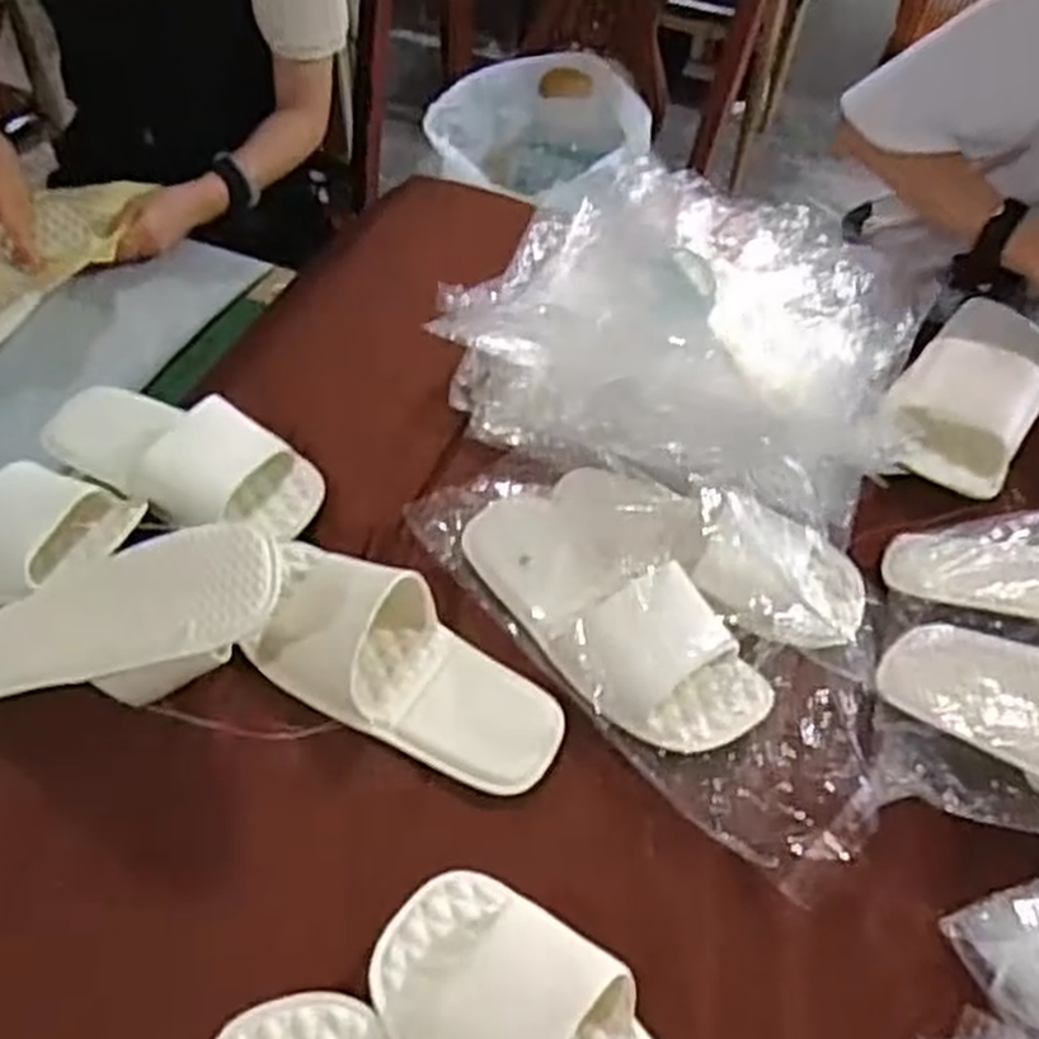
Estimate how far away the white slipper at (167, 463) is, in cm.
72.4
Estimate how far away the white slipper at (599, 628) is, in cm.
65.1
